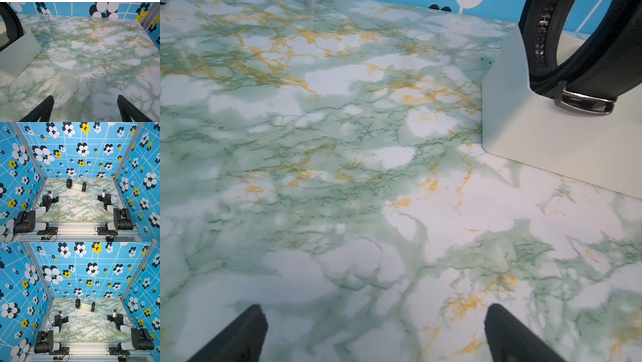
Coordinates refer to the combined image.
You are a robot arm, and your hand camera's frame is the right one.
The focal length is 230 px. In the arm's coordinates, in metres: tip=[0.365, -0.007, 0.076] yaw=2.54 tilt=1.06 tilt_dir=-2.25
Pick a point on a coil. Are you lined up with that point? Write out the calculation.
Coil: at (599, 57)
Where the gripper would land, going straight down: (356, 327)
Error right in the picture ≈ 0.145 m
Error up in the picture ≈ 0.138 m
Picture right, in the arm's axes = (cos(yaw), sin(yaw)) = (cos(2.54), sin(2.54)) = (-0.824, 0.566)
Picture up, in the arm's axes = (-sin(yaw), cos(yaw)) = (-0.566, -0.824)
Move = error right × picture right + error up × picture up = 0.145 × (-0.824, 0.566) + 0.138 × (-0.566, -0.824) = (-0.198, -0.032) m
New position = tip + move = (0.365, -0.007) + (-0.198, -0.032) = (0.167, -0.039) m
Length of the move = √((-0.198)² + (-0.032)²) = 0.201 m
Lined up (within 0.02 m)? 0.201 ≥ 0.02, so no
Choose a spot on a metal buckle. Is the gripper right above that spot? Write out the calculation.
Metal buckle: at (583, 101)
Where the gripper would land, going straight down: (356, 327)
Error right in the picture ≈ 0.159 m
Error up in the picture ≈ 0.134 m
Picture right, in the arm's axes = (cos(yaw), sin(yaw)) = (cos(2.54), sin(2.54)) = (-0.824, 0.566)
Picture up, in the arm's axes = (-sin(yaw), cos(yaw)) = (-0.566, -0.824)
Move = error right × picture right + error up × picture up = 0.159 × (-0.824, 0.566) + 0.134 × (-0.566, -0.824) = (-0.207, -0.020) m
New position = tip + move = (0.365, -0.007) + (-0.207, -0.020) = (0.158, -0.027) m
Length of the move = √((-0.207)² + (-0.020)²) = 0.208 m
Lined up (within 0.02 m)? 0.208 ≥ 0.02, so no
